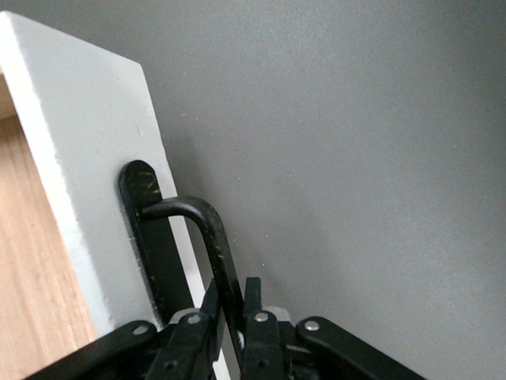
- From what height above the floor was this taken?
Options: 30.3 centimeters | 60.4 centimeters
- 30.3 centimeters
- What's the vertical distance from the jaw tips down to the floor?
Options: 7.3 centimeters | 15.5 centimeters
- 15.5 centimeters
